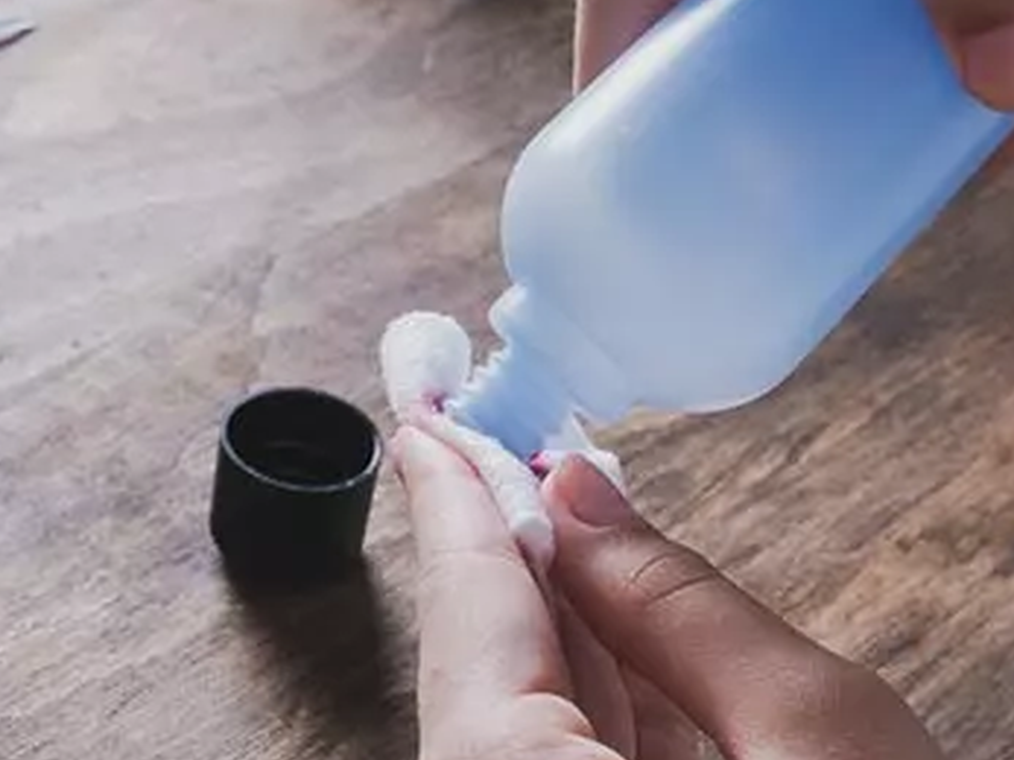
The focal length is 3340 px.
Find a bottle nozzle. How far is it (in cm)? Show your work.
Location: (515, 404)
Edge pixels: (471, 378), (562, 431)
Apparent size = √((562 - 471)² + (431 - 378)²) = 105 px
Physical size ≈ 1.8 cm
Depth = focal length · physical size / apparent size = 3340 · 1.8 / 105 = 57.3 cm
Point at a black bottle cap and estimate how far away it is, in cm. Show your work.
Location: (293, 486)
Edge pixels: (276, 580), (314, 390)
Apparent size = √((314 - 276)² + (580 - 390)²) = 194 px
Physical size ≈ 3.7 cm
Depth = focal length · physical size / apparent size = 3340 · 3.7 / 194 = 63.7 cm
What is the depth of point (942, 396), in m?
0.691
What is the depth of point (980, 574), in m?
0.653
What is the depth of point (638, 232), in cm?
53.3
